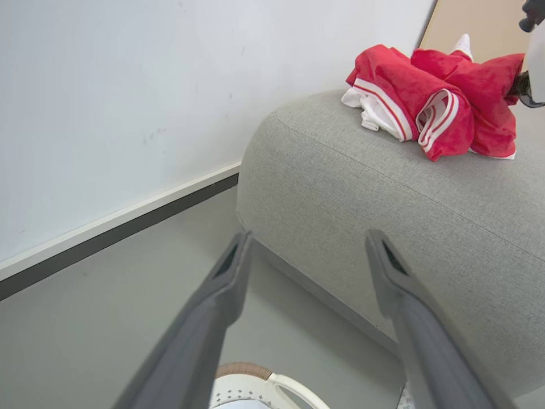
distance from camera to the point at (94,71)? Report lengths in metres. Leave out the unit.
=> 0.430
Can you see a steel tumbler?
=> No
Find the wall. Give the pixel, then the depth in metres.
=> (81,113), 0.445 meters
